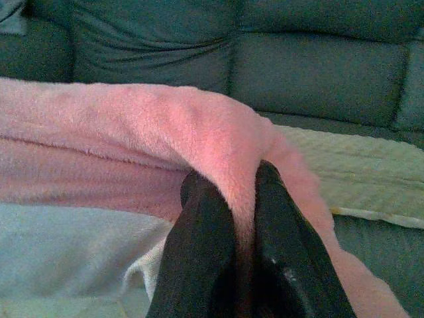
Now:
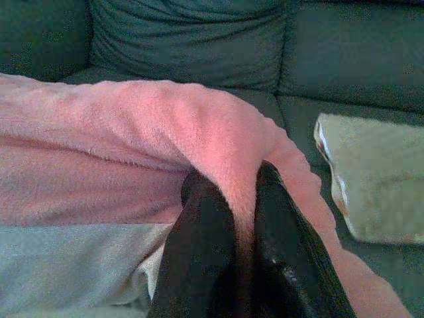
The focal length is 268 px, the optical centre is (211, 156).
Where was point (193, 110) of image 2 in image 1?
moved
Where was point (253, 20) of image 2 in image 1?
[204, 48]
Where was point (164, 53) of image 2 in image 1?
[131, 75]
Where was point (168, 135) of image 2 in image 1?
moved
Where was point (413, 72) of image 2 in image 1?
[335, 88]
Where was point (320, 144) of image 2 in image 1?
hidden
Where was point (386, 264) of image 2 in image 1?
hidden
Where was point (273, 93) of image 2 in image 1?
hidden
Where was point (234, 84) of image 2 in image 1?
hidden
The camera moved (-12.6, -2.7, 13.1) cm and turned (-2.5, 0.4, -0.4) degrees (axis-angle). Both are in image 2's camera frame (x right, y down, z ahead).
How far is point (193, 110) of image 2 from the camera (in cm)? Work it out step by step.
In image 1: it moved, so can't triangulate
Depth by eye: about 8.9 cm
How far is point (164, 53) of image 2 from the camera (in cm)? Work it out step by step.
In image 1: (131, 75)
Lens distortion: small
Without the rotation = (131, 75) rotated by (2.5, -0.4, 0.4) degrees = (128, 61)
Parallax in x = 128 - 164 = -36 px
Pixels from centre = 128 - 211 = -83 px
Depth = (focal length * move right - pixels from centre * move ahead) / parallax = (268 * (-12.6) - (-83) * 13.1) / (-36) = (-3376.8 - (-1087.3)) / (-36) = -2289.5 / (-36) = 63.6 cm
